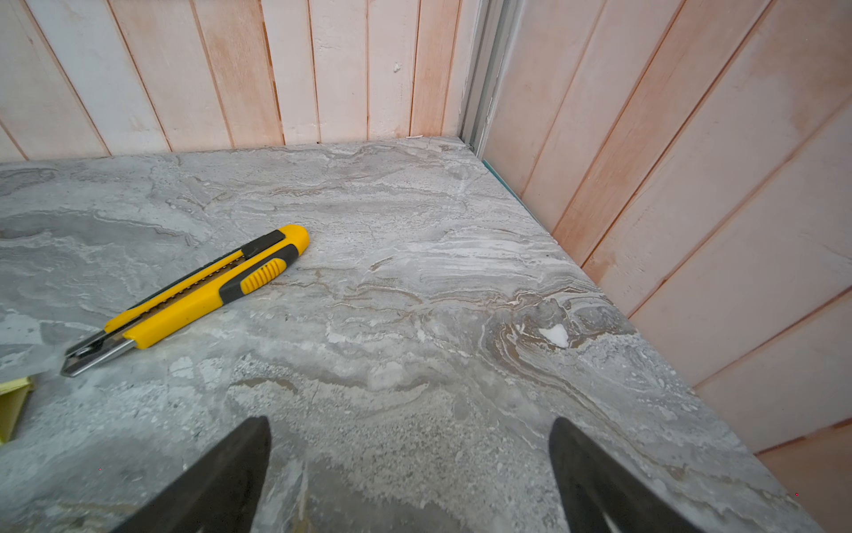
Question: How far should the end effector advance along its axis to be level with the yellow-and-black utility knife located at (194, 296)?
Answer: Something like 10.2 centimetres.

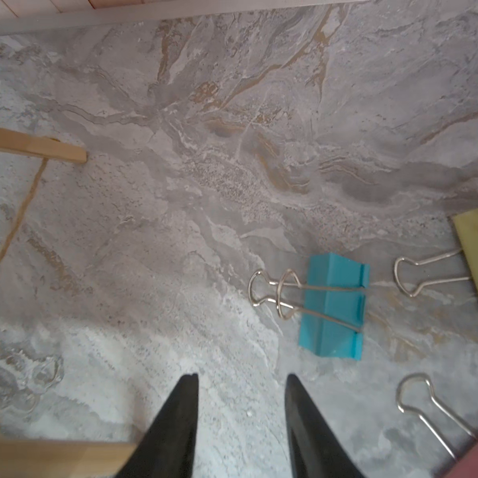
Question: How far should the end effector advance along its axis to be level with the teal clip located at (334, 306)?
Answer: Something like 4.9 centimetres.

